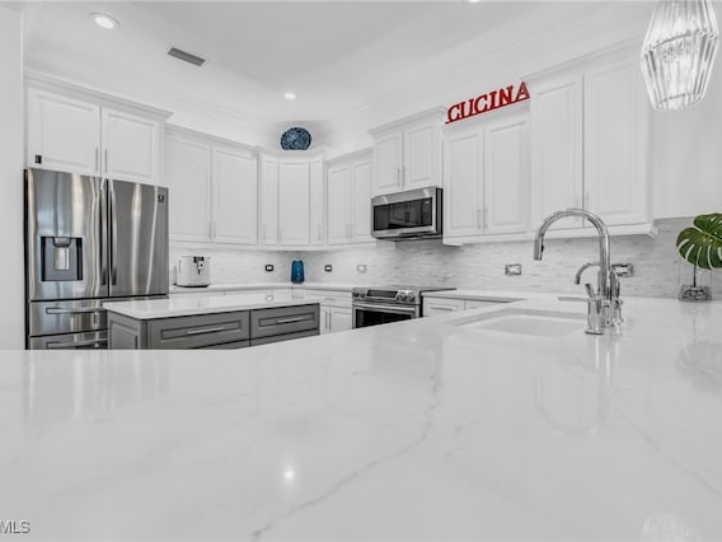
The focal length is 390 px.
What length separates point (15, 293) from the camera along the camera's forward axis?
2473 mm

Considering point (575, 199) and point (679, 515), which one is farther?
point (575, 199)

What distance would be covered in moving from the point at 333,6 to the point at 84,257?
2.55 metres

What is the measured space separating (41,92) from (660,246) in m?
4.56

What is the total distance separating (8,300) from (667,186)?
4.36 meters

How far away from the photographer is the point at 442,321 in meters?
1.36

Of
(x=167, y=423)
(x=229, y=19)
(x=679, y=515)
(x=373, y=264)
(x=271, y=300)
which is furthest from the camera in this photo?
(x=373, y=264)

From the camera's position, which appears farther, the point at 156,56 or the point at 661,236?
the point at 156,56

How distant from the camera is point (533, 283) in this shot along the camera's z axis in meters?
3.30

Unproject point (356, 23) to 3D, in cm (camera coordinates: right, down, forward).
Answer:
(-4, -186, 296)

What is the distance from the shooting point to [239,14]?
9.31ft

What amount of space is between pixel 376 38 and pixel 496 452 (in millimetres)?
3460

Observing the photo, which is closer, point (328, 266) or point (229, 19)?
point (229, 19)

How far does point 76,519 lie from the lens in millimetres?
267

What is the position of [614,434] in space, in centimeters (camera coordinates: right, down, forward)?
(27, 18, 43)

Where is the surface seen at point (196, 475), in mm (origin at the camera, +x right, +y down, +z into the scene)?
(-140, 173, 328)

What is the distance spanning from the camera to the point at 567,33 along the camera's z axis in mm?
3085

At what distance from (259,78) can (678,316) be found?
377 centimetres

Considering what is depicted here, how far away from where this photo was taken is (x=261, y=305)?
7.48 ft

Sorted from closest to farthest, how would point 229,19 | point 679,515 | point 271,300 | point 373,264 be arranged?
point 679,515, point 271,300, point 229,19, point 373,264

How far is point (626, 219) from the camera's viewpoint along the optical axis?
255 centimetres

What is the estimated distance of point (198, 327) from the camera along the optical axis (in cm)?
203

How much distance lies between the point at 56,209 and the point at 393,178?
2.78m
